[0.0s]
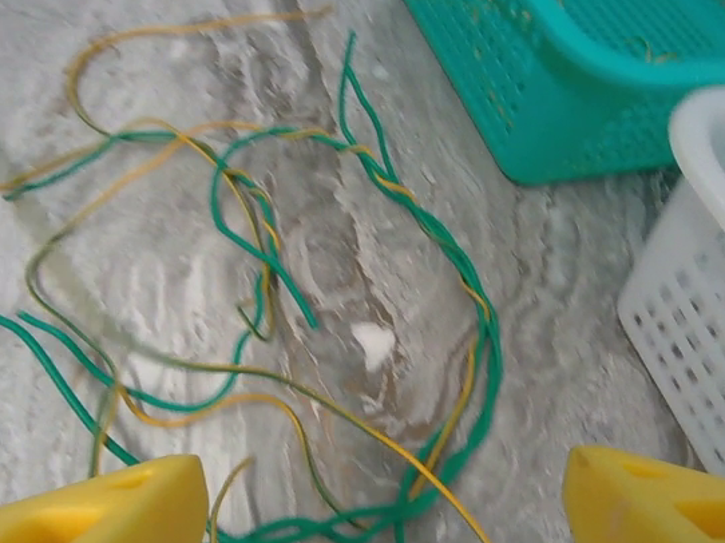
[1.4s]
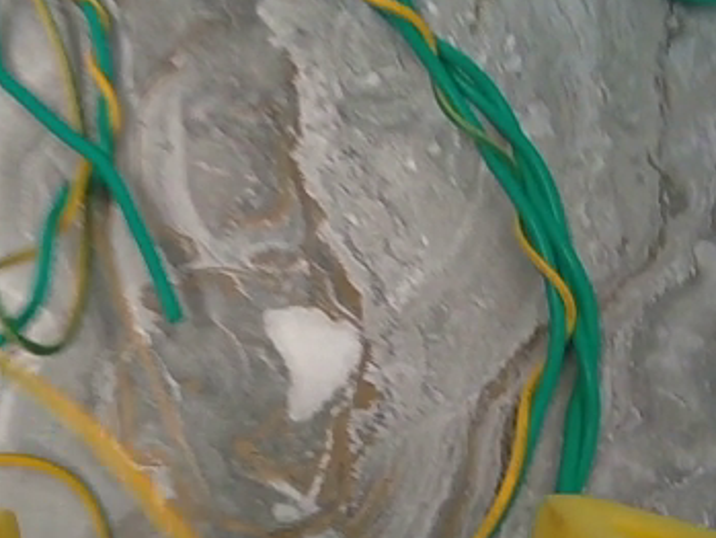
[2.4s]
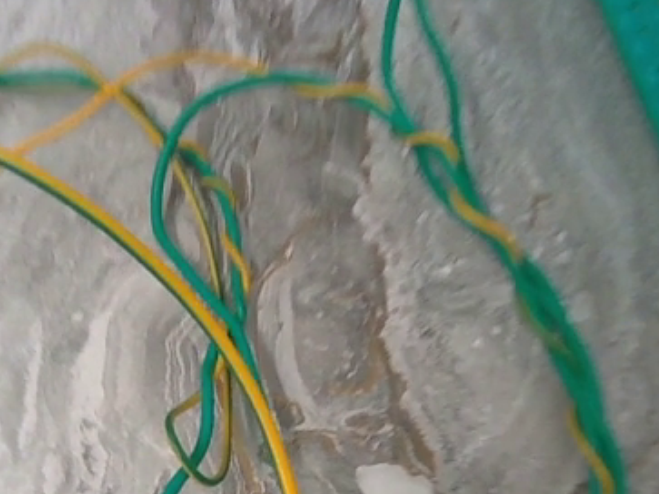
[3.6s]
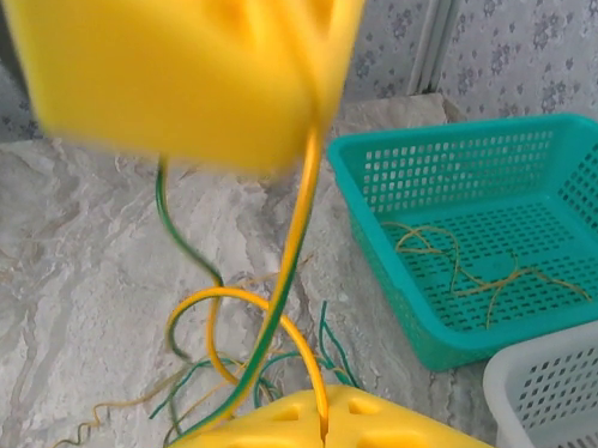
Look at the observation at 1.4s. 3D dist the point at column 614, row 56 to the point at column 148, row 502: 14.6 centimeters
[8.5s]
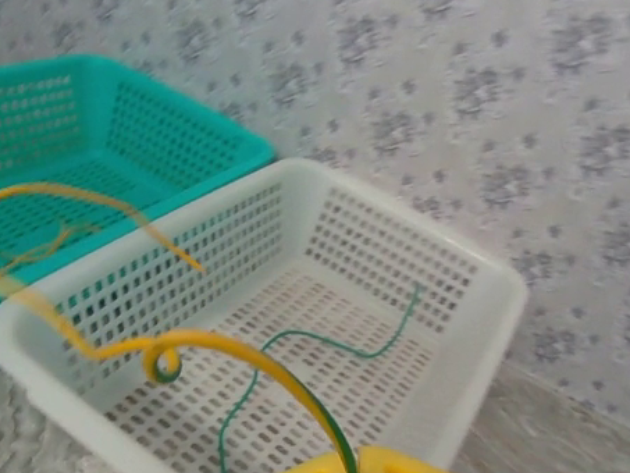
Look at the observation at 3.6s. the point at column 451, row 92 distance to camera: 80.6 centimeters
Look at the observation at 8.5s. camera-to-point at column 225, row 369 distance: 44.2 centimeters
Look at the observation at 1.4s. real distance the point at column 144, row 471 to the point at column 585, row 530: 8.1 centimeters
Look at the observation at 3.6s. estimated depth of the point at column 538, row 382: 31.8 centimeters
